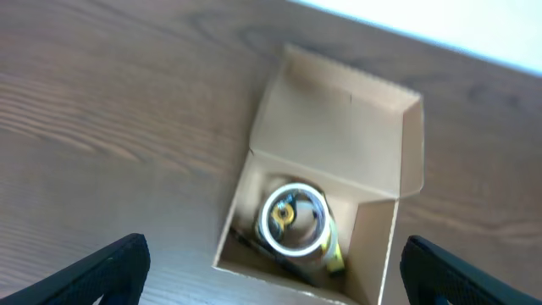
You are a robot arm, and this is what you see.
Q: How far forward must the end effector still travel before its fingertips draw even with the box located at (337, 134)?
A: Around 25.4 centimeters to go.
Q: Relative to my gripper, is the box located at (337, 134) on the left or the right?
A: right
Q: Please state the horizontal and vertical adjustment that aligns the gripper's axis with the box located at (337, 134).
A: It's 8.1 centimeters to the right and 6.0 centimeters down in the gripper's frame.
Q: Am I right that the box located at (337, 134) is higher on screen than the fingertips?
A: Yes.
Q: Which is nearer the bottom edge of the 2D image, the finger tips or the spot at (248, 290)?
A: The spot at (248, 290) is nearer the bottom of the 2D image than the finger tips.
